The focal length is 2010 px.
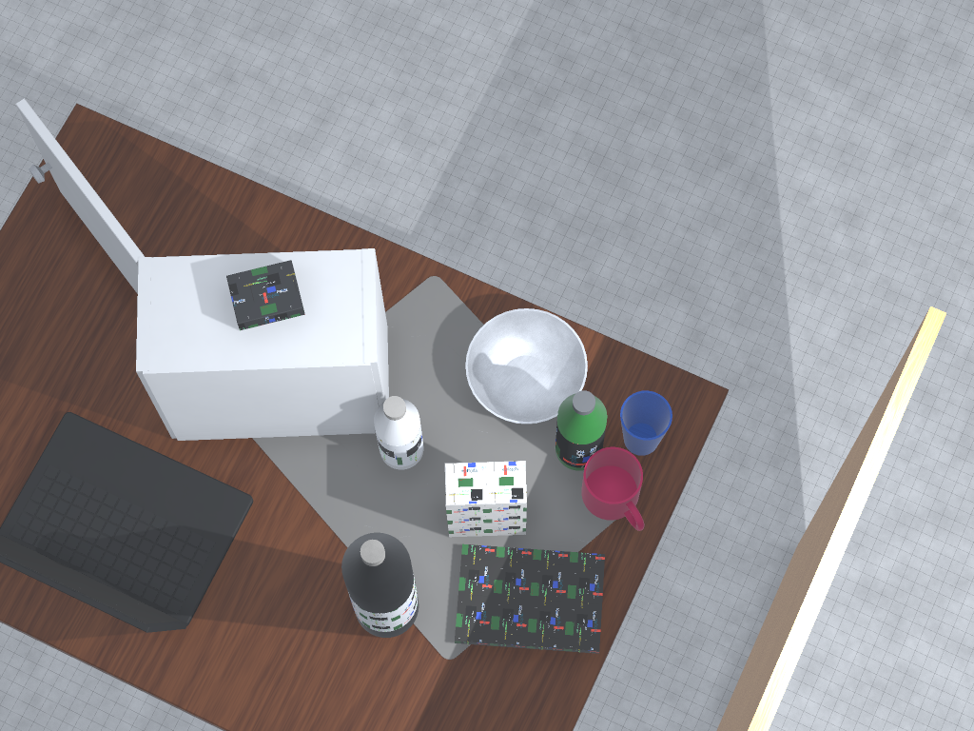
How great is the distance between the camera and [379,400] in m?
2.708

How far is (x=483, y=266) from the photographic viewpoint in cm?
359.8

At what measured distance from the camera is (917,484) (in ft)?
11.340

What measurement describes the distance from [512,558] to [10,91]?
5.049 ft

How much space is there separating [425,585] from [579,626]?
0.220 m

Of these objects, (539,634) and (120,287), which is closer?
(539,634)

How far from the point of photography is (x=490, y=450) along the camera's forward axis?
2826 mm

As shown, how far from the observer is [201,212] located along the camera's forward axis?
9.688 ft

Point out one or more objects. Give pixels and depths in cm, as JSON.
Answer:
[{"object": "box", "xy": [486, 498], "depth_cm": 262.8}, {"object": "bottle", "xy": [579, 429], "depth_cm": 266.3}]

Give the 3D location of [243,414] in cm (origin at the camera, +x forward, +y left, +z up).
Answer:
(273.4, 33.1, -6.7)

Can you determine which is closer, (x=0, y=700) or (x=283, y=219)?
(x=283, y=219)

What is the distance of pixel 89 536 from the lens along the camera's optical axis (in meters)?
2.780

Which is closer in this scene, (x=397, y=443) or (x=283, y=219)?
(x=397, y=443)

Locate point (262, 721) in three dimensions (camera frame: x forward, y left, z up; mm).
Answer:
(2706, 302, -480)

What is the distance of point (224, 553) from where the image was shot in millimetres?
2772

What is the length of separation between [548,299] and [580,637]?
98.4 centimetres

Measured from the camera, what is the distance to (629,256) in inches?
141.78

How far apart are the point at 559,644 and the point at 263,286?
63.2 centimetres
